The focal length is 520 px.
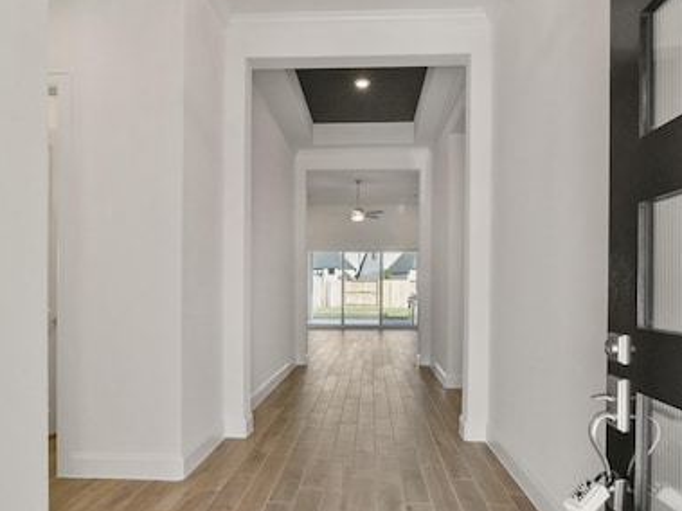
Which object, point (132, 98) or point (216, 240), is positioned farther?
point (216, 240)

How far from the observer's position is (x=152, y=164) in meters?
2.94

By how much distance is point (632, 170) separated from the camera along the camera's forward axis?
113cm

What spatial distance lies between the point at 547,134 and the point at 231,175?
2.15 metres

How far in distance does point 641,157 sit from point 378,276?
12.0 meters

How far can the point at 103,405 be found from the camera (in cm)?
291

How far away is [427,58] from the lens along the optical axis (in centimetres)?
370

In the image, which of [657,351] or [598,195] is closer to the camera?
[657,351]

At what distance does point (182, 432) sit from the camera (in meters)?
2.89

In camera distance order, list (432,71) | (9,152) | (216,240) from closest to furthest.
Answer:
(9,152), (216,240), (432,71)

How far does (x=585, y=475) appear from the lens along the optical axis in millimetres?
1873

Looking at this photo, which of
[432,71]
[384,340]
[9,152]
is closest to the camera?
[9,152]

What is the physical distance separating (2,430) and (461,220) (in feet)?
14.5

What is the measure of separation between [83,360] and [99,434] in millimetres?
422

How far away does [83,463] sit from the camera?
290 centimetres

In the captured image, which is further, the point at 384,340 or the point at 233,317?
the point at 384,340

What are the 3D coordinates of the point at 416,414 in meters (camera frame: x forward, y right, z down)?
(4.27, 0.63, 1.33)

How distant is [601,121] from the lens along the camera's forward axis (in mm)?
1879

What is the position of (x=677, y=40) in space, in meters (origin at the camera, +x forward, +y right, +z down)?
(1.02, 0.66, -0.42)

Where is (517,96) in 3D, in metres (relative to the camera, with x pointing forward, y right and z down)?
(2.97, 1.01, -0.90)

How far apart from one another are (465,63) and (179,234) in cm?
233

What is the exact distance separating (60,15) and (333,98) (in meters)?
3.16

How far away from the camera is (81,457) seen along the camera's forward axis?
2.91 metres
